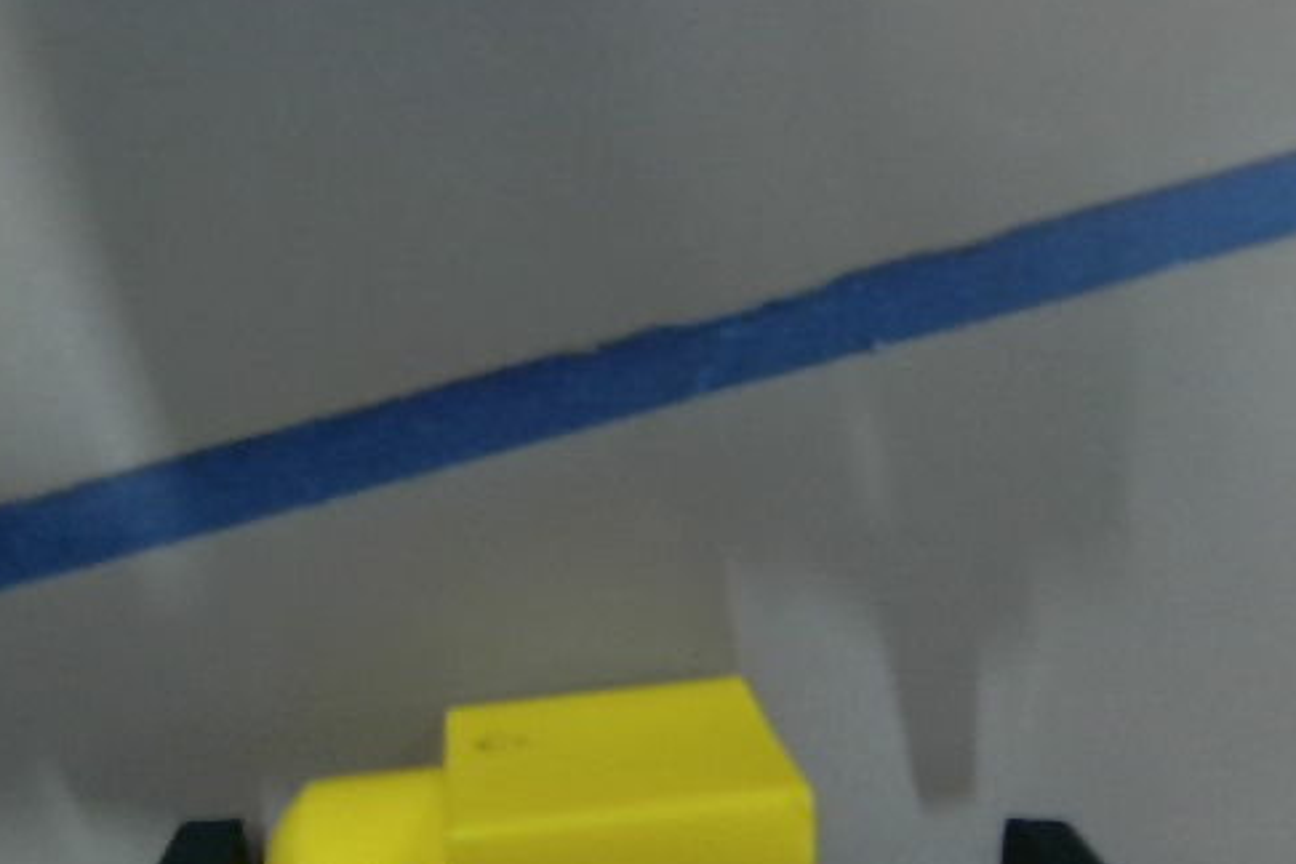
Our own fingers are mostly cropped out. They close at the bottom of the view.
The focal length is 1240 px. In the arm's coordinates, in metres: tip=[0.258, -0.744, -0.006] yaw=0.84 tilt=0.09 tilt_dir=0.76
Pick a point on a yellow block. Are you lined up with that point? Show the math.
Yellow block: at (601, 860)
Spot straight below the gripper: (630, 840)
Error right in the picture ≈ -0.008 m
Error up in the picture ≈ 0.014 m
Picture right, in the arm's axes = (cos(yaw), sin(yaw)) = (cos(0.84), sin(0.84)) = (0.667, 0.745)
Picture up, in the arm's axes = (-sin(yaw), cos(yaw)) = (-0.745, 0.667)
Move = error right × picture right + error up × picture up = -0.008 × (0.667, 0.745) + 0.014 × (-0.745, 0.667) = (-0.016, 0.003) m
Target = tip + move = (0.258, -0.744) + (-0.016, 0.003) = (0.242, -0.741) m
Distance to move = √((-0.016)² + 0.003²) = 0.016 m
Lined up (within 0.02 m)? 0.016 < 0.02, so yes
